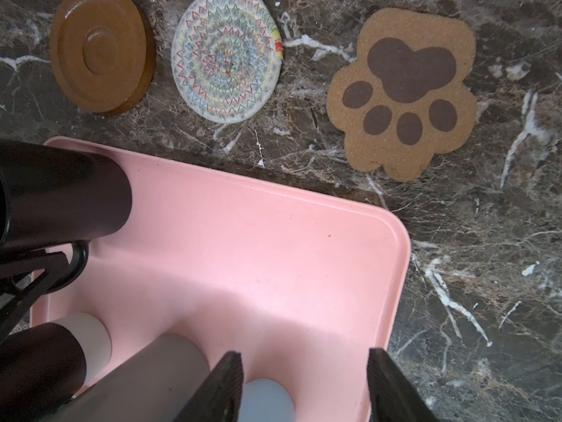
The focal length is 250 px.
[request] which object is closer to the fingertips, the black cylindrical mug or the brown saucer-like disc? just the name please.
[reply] The black cylindrical mug.
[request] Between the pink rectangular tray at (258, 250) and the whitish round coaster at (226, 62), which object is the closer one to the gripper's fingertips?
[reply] The pink rectangular tray.
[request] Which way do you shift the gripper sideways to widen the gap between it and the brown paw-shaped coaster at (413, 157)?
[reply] Left.
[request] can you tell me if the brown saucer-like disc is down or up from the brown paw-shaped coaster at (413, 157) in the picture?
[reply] Up.
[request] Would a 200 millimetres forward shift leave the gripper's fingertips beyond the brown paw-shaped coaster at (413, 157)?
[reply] Yes.
